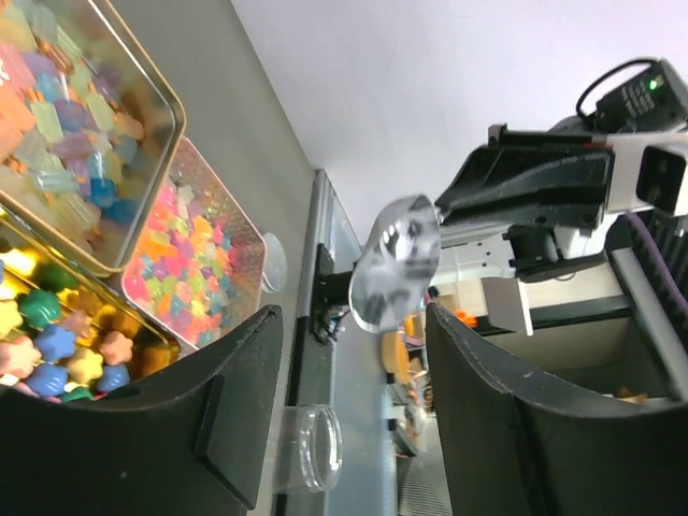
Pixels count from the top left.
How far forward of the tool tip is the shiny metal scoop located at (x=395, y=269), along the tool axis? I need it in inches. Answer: 2.9
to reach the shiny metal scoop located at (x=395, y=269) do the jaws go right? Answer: yes
